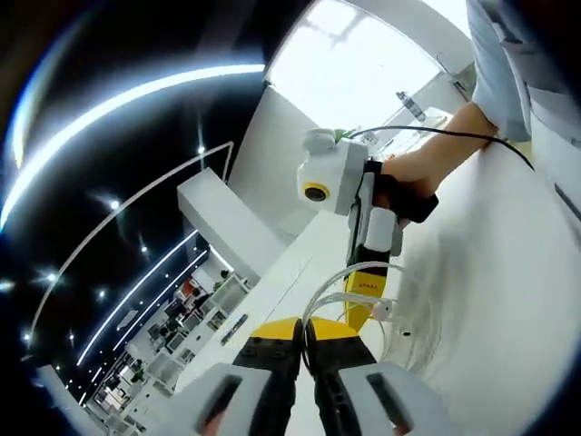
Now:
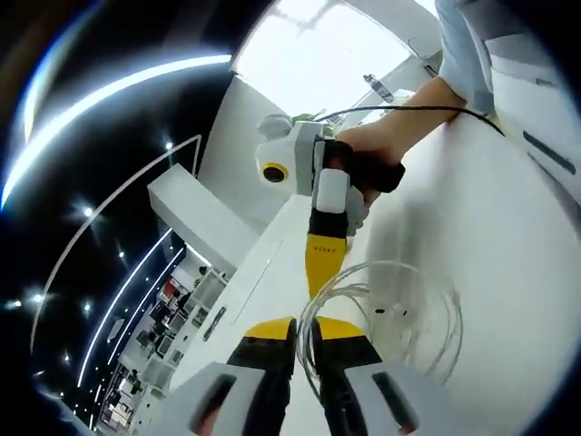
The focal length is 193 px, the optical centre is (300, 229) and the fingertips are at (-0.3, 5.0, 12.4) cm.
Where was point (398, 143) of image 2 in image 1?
[435, 173]
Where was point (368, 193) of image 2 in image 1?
[401, 219]
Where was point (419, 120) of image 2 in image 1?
[456, 149]
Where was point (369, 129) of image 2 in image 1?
[411, 159]
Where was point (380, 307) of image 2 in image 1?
[407, 330]
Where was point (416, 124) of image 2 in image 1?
[452, 153]
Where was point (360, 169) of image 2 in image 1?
[400, 200]
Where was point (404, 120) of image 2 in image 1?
[442, 149]
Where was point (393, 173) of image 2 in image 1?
[427, 205]
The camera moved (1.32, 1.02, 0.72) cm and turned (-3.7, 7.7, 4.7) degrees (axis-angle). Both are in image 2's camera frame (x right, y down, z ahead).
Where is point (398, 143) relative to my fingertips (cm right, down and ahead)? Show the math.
In image 1: (435, 173)
Lens distortion: too large to triangulate
Depth ≈ 17.5 cm
Right of the camera ≈ 10.7 cm
Down from the camera ≈ -9.4 cm
Offset = (right, down, depth) − fingertips = (10.7, -9.4, 17.5) − (-0.3, 5.0, 12.4) = (11.0, -14.4, 5.1) cm
Between the fingers? no
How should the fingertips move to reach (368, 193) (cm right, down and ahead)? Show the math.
In image 1: (401, 219)
Lens distortion: small
Corrected for the turn = (401, 219) rotated by (3.7, -7.7, -4.7) degrees = (369, 201)
Parallax in y = 201 − 193 = 8 px, too small to triangulate
Depth ≈ 19.9 cm
Right of the camera ≈ 7.4 cm
Down from the camera ≈ -4.0 cm
Offset = (right, down, depth) − fingertips = (7.4, -4.0, 19.9) − (-0.3, 5.0, 12.4) = (7.7, -9.0, 7.5) cm
Between the fingers? no
